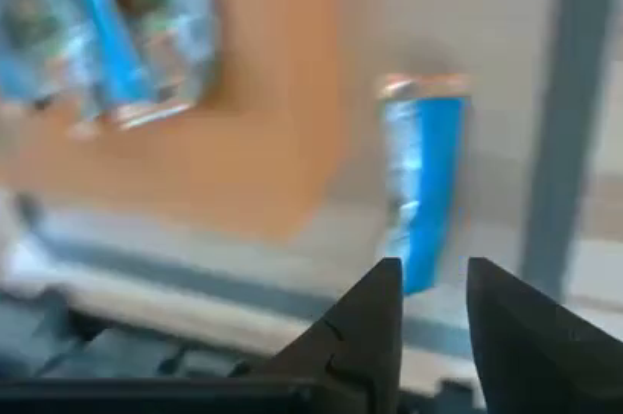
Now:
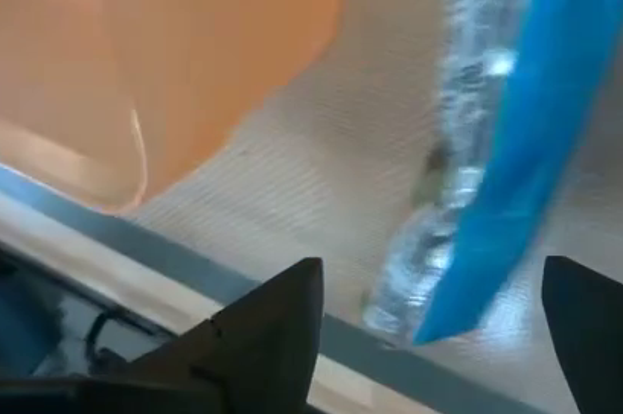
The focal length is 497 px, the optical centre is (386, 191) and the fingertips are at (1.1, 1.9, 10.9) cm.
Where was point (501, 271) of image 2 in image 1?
[434, 254]
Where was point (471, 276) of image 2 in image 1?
[421, 257]
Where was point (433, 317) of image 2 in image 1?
[404, 279]
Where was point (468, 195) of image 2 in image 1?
[413, 214]
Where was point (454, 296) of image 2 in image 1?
[416, 268]
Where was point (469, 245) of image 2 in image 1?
[417, 240]
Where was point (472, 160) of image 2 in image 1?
[412, 200]
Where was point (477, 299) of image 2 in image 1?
[427, 270]
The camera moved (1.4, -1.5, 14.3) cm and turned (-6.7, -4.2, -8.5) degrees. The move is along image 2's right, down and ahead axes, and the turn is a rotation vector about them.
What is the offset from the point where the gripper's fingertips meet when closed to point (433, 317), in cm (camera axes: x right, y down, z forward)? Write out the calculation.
In image 1: (404, 279)
Lens distortion: small
With the camera's turn undone = (404, 279) rotated by (6.7, 4.2, 8.5) degrees = (431, 225)
Disparity in y = 225 - 317 = -92 px
Pixels from centre = 225 - 191 = 34 px
Depth = (focal length * move down - pixels from centre * move ahead) / disparity = (497 * (-1.5) - 34 * 14.3) / (-92) = (-745.5 - 486.2) / (-92) = -1231.7 / (-92) = 13.4 cm
Right of the camera = (x - centre x) * depth / focal length = (433 - 386) * 13.4 / 497 = 1.3 cm
Down from the camera = (y - centre y) * depth / focal length = (317 - 191) * 13.4 / 497 = 3.4 cm
Offset = (right, down, depth) - fingertips = (1.3, 3.4, 13.4) - (1.1, 1.9, 10.9) = (0.2, 1.5, 2.5) cm
Would the fingertips close on that exact spot? no
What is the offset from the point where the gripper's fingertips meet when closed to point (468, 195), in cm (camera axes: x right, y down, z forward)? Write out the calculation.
In image 1: (413, 214)
Lens distortion: small
With the camera's turn undone = (413, 214) rotated by (6.7, 4.2, 8.5) degrees = (450, 162)
Disparity in y = 162 - 195 = -33 px
Pixels from centre = 162 - 191 = -29 px
Depth = (focal length * move down - pixels from centre * move ahead) / disparity = (497 * (-1.5) - (-29) * 14.3) / (-33) = (-745.5 - (-414.7)) / (-33) = -330.8 / (-33) = 10.0 cm
Right of the camera = (x - centre x) * depth / focal length = (468 - 386) * 10.0 / 497 = 1.6 cm
Down from the camera = (y - centre y) * depth / focal length = (195 - 191) * 10.0 / 497 = 0.1 cm
Offset = (right, down, depth) - fingertips = (1.6, 0.1, 10.0) - (1.1, 1.9, 10.9) = (0.5, -1.8, -0.9) cm
Would the fingertips close on that exact spot? no
